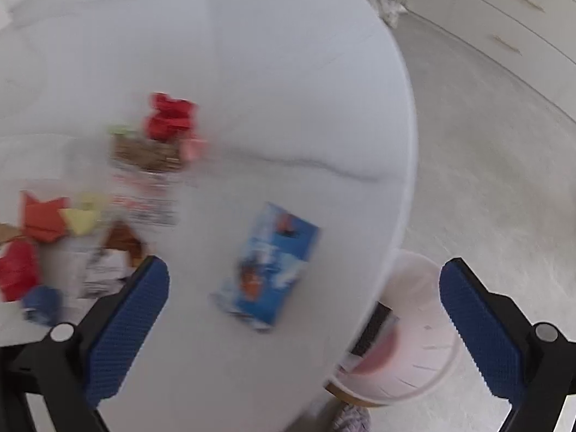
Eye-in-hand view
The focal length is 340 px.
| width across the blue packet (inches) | 1.9 |
